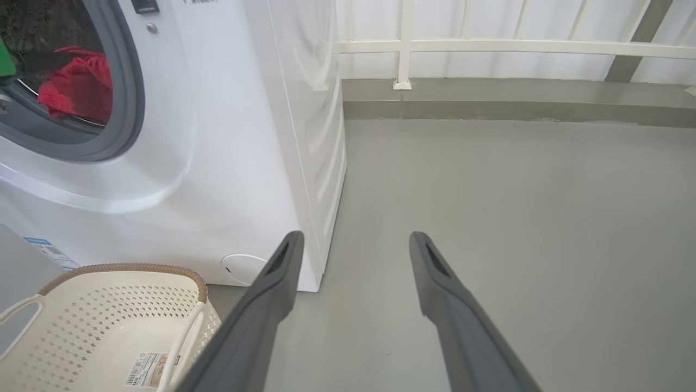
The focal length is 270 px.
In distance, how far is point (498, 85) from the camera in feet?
3.52

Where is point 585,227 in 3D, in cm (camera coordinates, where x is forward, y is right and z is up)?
(60.8, 55.9, -2.2)

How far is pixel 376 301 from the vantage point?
0.52 meters

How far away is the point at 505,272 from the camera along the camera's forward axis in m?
0.54

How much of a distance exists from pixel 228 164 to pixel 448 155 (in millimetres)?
728

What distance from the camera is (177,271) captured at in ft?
1.35

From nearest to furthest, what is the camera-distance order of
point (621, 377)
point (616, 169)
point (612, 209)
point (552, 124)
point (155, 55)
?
point (155, 55) < point (621, 377) < point (612, 209) < point (616, 169) < point (552, 124)

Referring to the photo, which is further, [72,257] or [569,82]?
[569,82]

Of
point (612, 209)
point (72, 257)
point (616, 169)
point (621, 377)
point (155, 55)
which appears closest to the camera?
point (155, 55)

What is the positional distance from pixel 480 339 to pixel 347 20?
1.23m

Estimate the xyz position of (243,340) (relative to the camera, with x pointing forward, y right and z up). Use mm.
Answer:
(63, -25, -29)

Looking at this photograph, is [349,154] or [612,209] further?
[349,154]

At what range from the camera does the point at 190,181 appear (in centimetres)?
33.9

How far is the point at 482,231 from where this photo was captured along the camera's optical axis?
2.045ft

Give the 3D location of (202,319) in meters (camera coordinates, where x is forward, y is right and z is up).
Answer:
(0.364, -0.199, -0.139)

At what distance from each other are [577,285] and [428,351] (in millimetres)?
334

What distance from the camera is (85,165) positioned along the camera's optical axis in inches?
14.65

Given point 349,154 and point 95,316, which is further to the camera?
point 349,154

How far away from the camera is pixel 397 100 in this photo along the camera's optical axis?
102.4cm

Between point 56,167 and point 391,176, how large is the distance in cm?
70.7

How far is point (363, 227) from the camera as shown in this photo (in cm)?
66.0

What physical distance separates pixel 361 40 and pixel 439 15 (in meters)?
0.30

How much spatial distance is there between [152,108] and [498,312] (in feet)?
1.99
